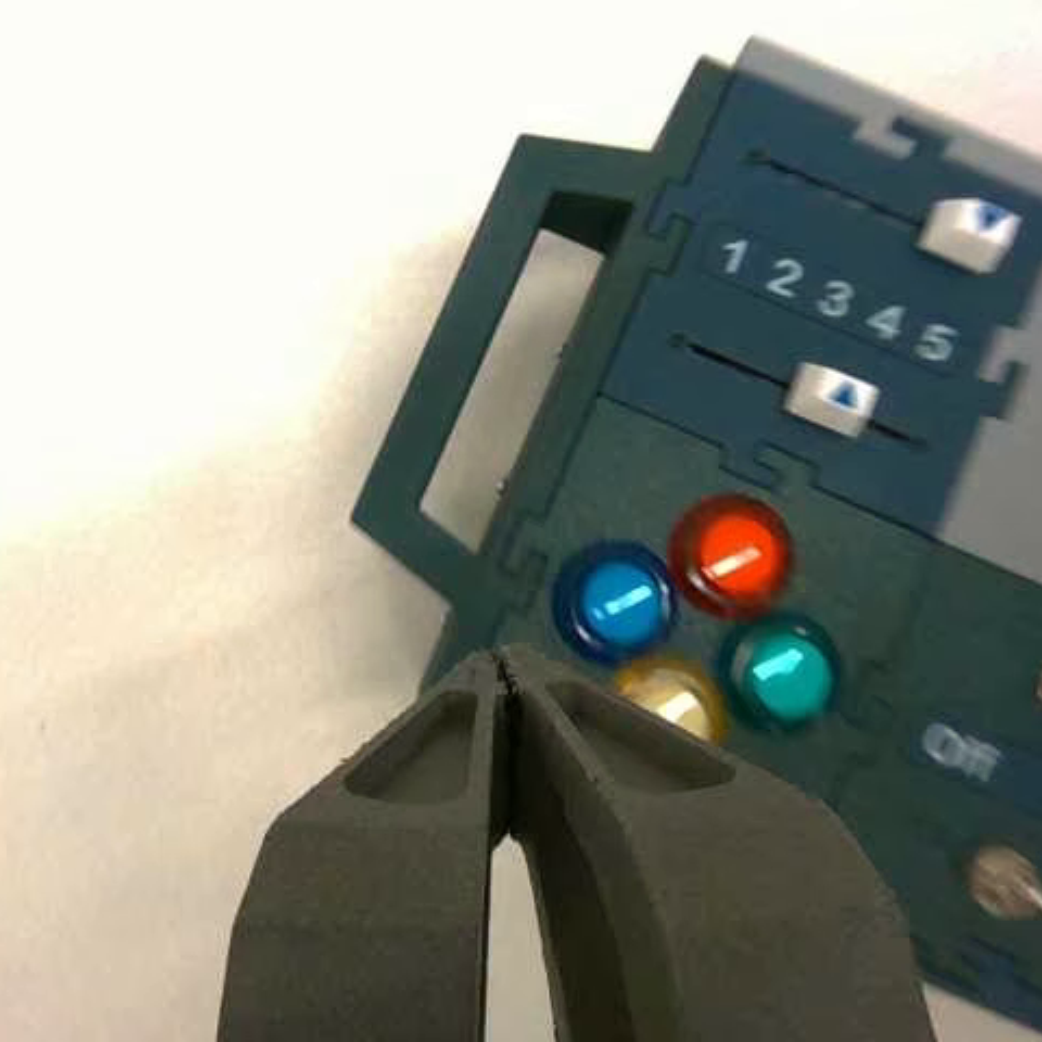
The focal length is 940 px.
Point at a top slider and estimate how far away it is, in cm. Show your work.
Position in the image: (967, 231)
Edge pixels: (927, 215), (1009, 248)
Apparent size = sqrt((1009 - 927)**2 + (248 - 215)**2) = 88 px
True size ~ 2.3 cm
Depth = focal length * true size / apparent size = 940 * 2.3 / 88 = 24.6 cm
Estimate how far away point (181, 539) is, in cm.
34.0
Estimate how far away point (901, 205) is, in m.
0.26
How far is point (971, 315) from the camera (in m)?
0.26
